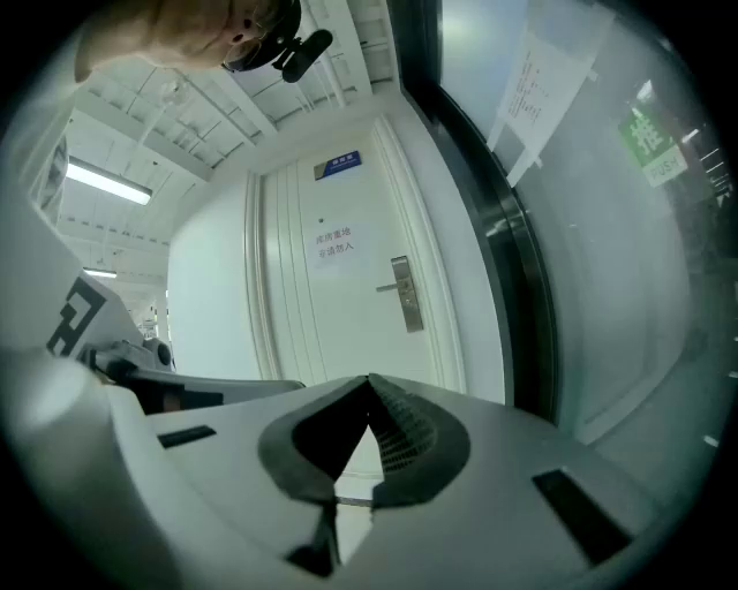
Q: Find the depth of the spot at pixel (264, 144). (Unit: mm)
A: ~1096mm
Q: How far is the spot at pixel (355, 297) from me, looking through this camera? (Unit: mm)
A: ~814mm
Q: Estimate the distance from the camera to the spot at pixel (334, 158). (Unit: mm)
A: ~928mm
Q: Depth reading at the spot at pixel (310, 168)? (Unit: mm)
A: ~978mm
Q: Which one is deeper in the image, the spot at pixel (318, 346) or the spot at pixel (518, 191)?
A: The spot at pixel (318, 346)
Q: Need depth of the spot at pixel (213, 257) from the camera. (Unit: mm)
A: ~1126mm
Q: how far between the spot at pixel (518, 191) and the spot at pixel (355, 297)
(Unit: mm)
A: ~788mm
